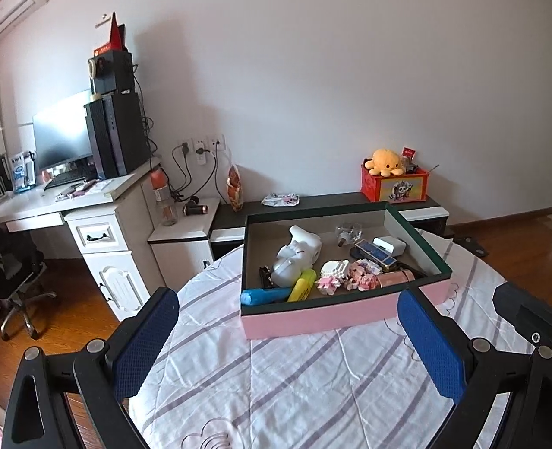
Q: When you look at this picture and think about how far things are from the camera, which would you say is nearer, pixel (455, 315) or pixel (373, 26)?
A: The closer one is pixel (455, 315).
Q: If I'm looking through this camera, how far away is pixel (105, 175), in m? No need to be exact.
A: Around 1.01 m.
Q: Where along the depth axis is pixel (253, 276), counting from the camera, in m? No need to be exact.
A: That's 0.40 m.
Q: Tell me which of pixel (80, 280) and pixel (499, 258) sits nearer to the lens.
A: It looks like pixel (499, 258) is nearer.
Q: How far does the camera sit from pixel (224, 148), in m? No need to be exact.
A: The camera is 1.32 m from pixel (224, 148).
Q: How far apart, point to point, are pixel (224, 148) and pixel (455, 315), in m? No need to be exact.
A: The distance is about 1.27 m.
